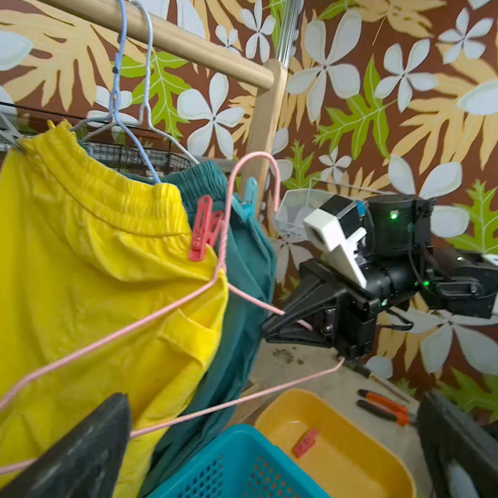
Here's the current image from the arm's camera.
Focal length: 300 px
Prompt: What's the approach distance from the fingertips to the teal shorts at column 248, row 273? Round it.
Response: Looks like 6 in.

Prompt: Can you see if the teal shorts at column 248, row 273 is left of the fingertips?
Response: yes

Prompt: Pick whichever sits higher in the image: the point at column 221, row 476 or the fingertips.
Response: The fingertips are higher in the image.

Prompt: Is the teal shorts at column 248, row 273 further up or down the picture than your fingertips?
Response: The teal shorts at column 248, row 273 is further up in the picture.

